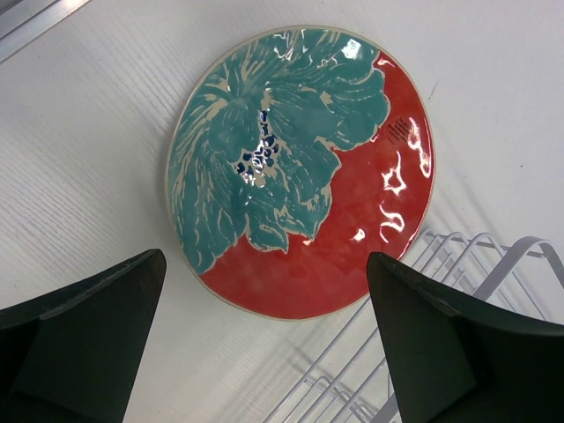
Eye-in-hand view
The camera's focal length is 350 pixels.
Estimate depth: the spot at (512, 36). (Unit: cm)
31.4 cm

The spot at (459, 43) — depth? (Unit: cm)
29.6 cm

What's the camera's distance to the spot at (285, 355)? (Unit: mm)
304 mm

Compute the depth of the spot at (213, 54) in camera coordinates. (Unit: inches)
9.0 in

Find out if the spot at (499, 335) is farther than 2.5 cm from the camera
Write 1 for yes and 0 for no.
1

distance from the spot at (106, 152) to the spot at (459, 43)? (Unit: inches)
11.8 in

